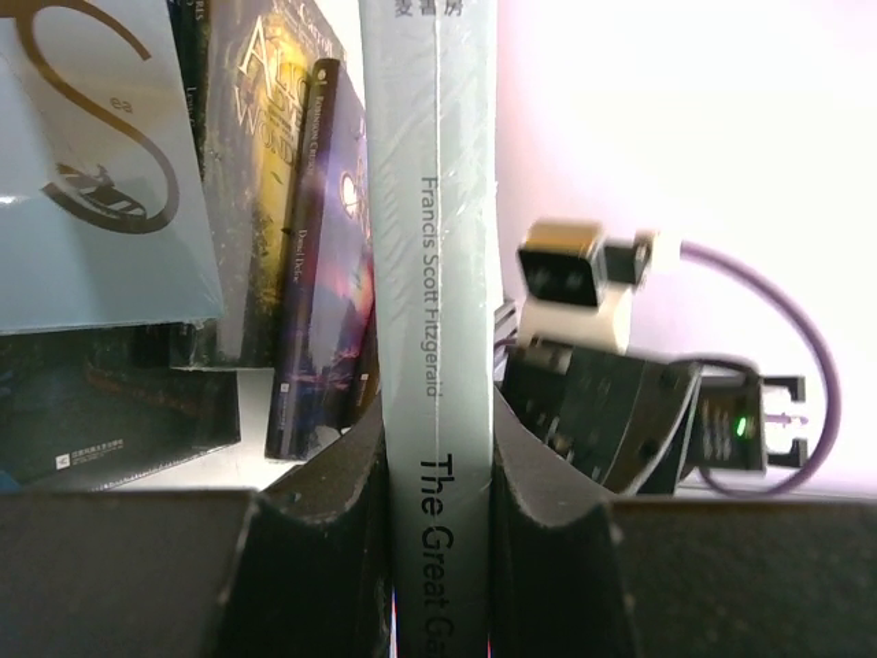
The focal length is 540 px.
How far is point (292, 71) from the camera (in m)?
0.279
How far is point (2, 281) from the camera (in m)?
0.130
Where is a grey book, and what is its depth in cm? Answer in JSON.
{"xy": [436, 274], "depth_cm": 7.9}
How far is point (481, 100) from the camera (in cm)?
7.4
